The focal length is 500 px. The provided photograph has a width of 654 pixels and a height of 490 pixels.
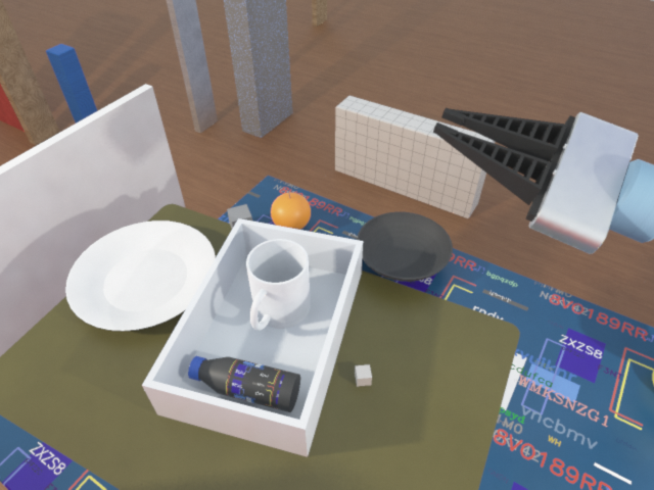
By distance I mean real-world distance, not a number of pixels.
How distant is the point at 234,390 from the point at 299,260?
20.4cm

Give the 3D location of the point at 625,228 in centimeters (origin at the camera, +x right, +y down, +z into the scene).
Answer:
(25.6, -1.4, 43.7)

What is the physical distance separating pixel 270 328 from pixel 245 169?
1.853 m

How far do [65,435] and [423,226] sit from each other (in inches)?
23.72

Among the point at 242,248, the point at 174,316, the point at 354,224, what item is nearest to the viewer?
the point at 174,316

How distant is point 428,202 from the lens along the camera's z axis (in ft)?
7.466

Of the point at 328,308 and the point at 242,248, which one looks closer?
the point at 328,308

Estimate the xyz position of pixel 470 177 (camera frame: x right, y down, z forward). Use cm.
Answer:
(58.9, -27.9, 207.1)

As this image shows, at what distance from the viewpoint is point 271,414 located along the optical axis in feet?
1.820

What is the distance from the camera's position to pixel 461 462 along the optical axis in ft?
1.943

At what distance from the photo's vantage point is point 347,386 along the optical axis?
2.171 ft

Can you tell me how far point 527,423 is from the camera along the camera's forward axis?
62.7cm

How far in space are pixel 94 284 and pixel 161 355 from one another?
246mm

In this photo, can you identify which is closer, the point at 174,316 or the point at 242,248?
the point at 174,316

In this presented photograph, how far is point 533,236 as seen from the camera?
2.137 metres

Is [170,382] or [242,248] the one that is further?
[242,248]

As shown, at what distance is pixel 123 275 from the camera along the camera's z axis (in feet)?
2.610

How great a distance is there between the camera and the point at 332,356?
2.136 ft

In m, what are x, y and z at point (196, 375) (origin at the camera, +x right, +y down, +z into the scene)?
(-0.167, 0.167, 0.635)

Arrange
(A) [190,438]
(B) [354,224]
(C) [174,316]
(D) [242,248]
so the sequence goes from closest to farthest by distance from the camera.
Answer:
1. (A) [190,438]
2. (C) [174,316]
3. (D) [242,248]
4. (B) [354,224]

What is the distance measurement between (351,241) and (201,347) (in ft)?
0.867

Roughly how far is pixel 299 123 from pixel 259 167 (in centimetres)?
45.4

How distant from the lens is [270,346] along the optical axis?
702 mm
